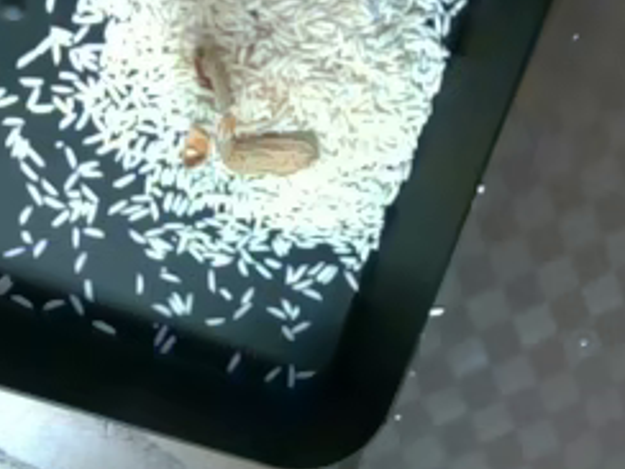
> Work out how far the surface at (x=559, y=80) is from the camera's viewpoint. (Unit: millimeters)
approximately 262 mm
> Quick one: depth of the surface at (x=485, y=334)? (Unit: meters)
approximately 0.272 m
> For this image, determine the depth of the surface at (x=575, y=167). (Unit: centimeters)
approximately 26.8 cm
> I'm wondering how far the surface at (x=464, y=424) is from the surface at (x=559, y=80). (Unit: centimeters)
approximately 11.5 cm
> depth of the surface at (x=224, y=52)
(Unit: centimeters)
approximately 24.2 cm
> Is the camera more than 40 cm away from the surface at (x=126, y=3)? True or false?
false
